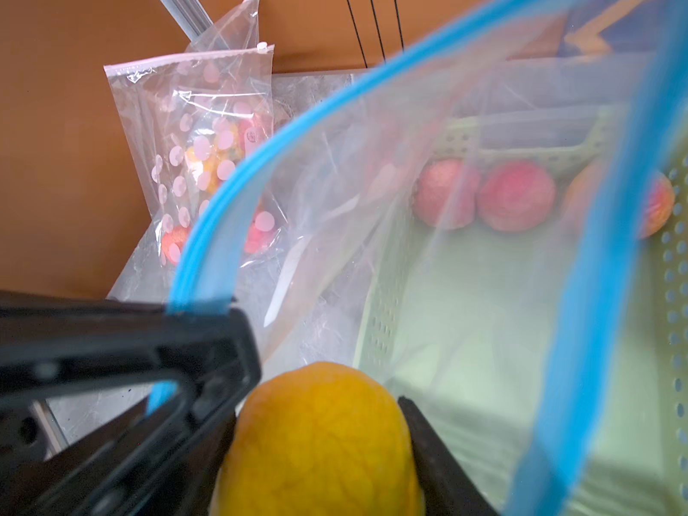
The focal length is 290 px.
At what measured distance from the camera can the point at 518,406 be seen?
258mm

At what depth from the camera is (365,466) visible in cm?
6.7

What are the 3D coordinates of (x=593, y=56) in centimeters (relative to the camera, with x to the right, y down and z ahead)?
(28.6, -21.8, 36.0)

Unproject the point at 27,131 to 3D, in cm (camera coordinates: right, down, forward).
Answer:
(-48.8, -18.2, 39.7)

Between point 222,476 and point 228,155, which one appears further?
point 228,155

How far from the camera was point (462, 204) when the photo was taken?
11.50 inches

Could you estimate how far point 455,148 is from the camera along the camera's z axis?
0.314 m

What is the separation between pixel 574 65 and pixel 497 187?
21.4cm

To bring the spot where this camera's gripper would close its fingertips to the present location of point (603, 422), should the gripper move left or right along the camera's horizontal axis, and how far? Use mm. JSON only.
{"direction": "right", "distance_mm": 201}

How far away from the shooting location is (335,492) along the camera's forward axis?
64 millimetres

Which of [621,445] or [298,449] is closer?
[298,449]

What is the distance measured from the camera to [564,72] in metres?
0.362

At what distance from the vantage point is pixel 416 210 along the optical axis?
0.318 metres

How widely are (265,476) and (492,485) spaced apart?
255 millimetres

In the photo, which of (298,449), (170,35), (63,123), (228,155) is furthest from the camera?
(170,35)

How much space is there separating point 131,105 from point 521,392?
1.946 feet

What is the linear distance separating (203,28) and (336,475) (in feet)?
2.480

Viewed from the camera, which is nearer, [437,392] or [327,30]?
[437,392]

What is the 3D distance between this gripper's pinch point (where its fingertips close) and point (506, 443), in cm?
22.8

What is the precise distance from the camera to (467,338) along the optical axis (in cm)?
28.9

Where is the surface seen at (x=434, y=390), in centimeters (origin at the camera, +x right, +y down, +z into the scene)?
(8.3, 11.4, 28.1)

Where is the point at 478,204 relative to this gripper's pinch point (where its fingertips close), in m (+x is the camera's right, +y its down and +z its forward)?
(0.137, -0.098, 0.199)

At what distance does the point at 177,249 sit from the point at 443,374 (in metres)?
0.372

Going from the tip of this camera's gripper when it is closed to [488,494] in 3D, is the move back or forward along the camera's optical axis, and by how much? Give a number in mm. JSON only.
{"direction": "forward", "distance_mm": 148}

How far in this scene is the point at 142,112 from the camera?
41.3cm

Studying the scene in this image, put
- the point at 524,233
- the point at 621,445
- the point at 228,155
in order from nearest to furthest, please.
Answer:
1. the point at 621,445
2. the point at 524,233
3. the point at 228,155

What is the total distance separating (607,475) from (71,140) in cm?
75.9
